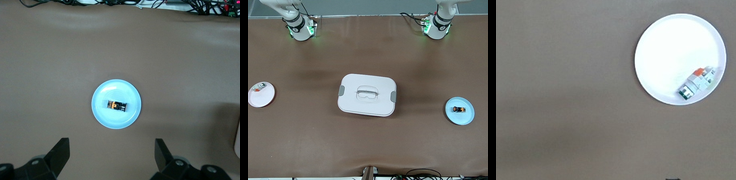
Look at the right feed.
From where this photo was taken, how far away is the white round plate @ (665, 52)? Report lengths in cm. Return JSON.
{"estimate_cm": 63.3}

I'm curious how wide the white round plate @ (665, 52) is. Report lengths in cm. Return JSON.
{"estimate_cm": 18.6}

